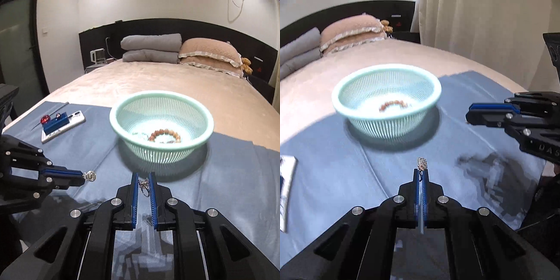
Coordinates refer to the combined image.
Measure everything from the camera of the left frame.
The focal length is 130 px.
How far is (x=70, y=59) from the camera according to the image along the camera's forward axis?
158.1cm

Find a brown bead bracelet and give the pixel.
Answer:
(165, 135)

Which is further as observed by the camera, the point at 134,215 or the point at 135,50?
the point at 135,50

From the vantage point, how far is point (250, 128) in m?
0.318

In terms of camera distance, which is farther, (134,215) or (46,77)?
(46,77)

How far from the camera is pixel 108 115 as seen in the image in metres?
0.385

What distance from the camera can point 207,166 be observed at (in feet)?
0.778

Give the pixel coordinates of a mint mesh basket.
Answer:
[203,138]

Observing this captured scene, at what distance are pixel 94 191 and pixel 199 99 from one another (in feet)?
1.513

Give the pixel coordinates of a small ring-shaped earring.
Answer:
(144,187)

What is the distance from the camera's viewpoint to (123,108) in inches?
11.41

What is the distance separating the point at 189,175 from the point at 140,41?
1.344 m

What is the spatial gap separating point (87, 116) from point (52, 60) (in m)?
1.723

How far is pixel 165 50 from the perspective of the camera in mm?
1068

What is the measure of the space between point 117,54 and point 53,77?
0.969m

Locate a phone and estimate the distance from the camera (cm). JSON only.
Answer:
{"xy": [63, 127], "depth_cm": 35.1}

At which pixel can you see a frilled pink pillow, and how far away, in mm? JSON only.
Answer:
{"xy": [210, 54], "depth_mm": 927}

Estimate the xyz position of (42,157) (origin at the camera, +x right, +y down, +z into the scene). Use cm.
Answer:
(-13.8, 2.4, 14.8)

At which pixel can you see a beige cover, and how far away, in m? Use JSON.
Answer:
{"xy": [184, 86], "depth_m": 0.569}

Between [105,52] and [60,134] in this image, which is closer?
[60,134]

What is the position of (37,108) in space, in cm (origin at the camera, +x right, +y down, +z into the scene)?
(-53.9, -17.0, 52.6)

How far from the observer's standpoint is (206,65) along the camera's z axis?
1.024m

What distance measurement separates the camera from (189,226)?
0.059 metres
